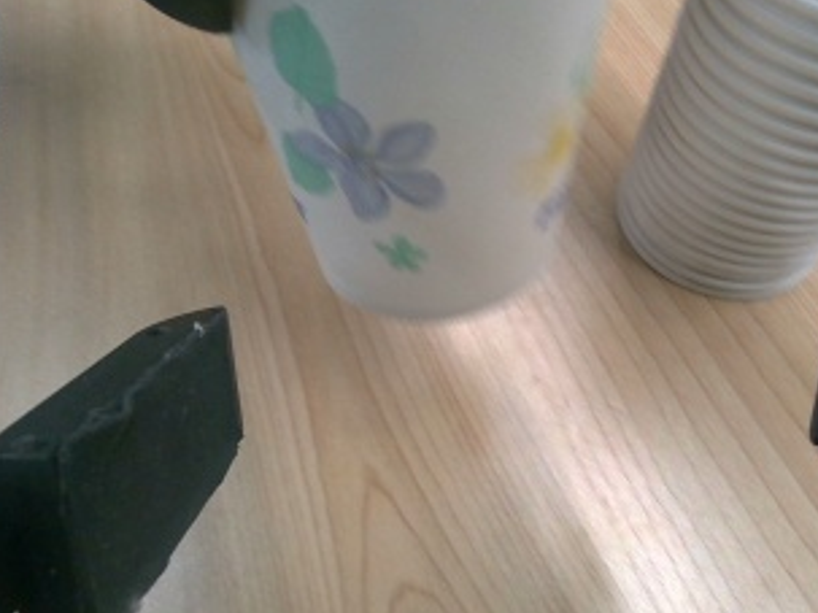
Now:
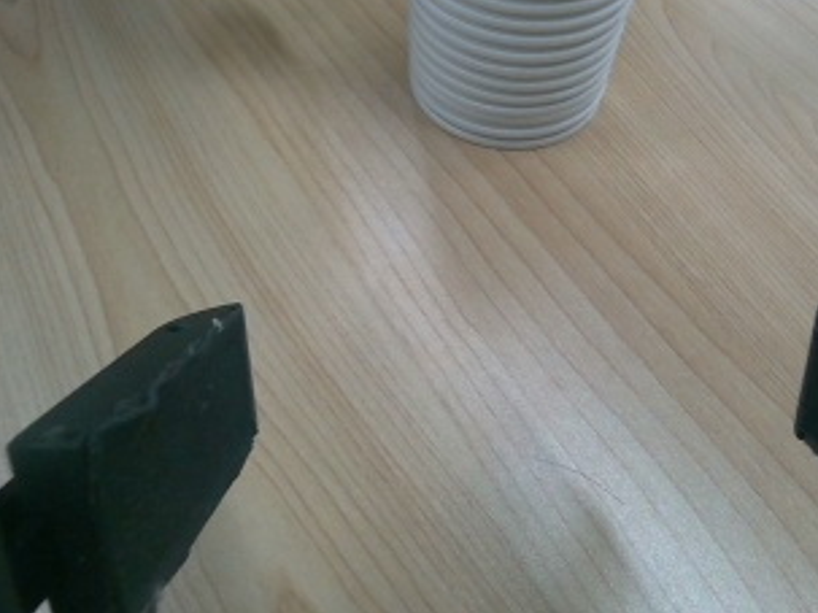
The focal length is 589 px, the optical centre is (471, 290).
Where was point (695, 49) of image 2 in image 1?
out of view
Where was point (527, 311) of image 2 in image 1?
[733, 492]
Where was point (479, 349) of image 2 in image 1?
[679, 528]
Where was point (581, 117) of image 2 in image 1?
[794, 277]
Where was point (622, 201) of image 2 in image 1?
out of view
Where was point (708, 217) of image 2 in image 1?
out of view
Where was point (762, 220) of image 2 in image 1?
out of view
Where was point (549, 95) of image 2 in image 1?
[778, 257]
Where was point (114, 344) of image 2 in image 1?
[315, 456]
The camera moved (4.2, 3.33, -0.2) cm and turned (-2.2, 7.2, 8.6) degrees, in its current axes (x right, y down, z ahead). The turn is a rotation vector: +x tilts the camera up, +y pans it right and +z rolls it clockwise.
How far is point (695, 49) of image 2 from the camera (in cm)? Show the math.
In image 1: out of view, so can't triangulate
Estimated depth ≈ 23.9 cm
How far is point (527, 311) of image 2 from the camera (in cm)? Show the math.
In image 1: (733, 492)
Lens distortion: small
Corrected for the turn = (733, 492) rotated by (2.2, -7.2, -8.6) degrees = (670, 425)
Parallax in x = 670 - 527 = 143 px
Pixels from centre = 670 - 471 = 199 px
Depth = (focal length · move right - pixels from centre · move ahead) / parallax = (589 · 4.2 - 199 · (-0.2)) / 143 = (2473.8 - (-39.8)) / 143 = 2513.6 / 143 = 17.6 cm
